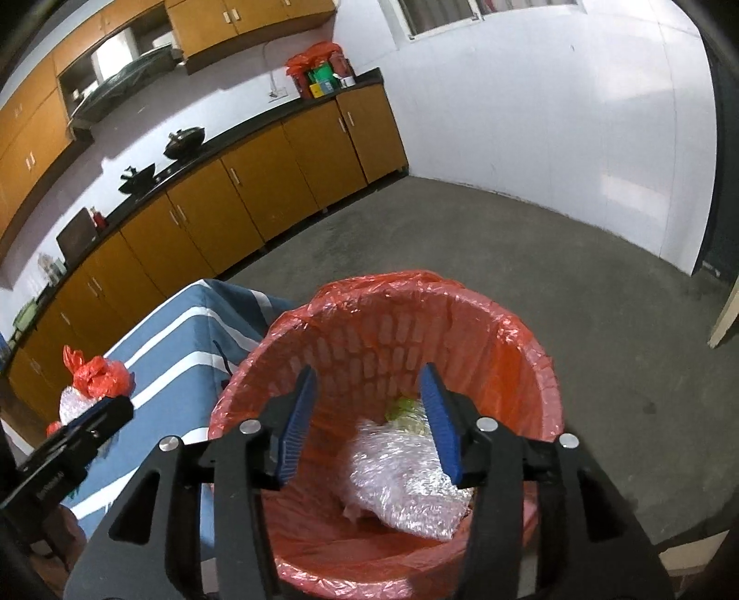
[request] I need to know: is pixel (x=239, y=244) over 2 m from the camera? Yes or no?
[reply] no
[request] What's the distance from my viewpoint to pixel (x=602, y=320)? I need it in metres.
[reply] The depth is 0.64 m.
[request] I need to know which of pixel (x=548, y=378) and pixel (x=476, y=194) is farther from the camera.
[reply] Pixel (x=476, y=194) is further away.
